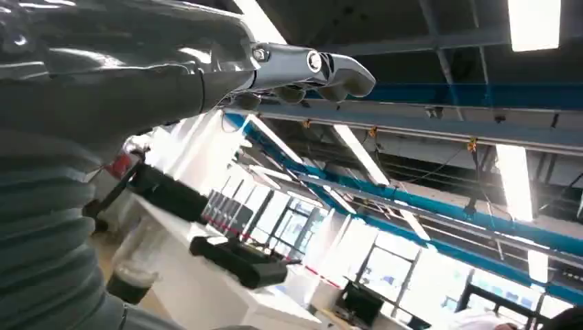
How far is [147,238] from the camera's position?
114.3 centimetres

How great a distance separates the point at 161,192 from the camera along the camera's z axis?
1.015 m

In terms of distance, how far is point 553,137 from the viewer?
2043 mm

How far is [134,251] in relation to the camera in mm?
1113

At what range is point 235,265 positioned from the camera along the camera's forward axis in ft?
1.919
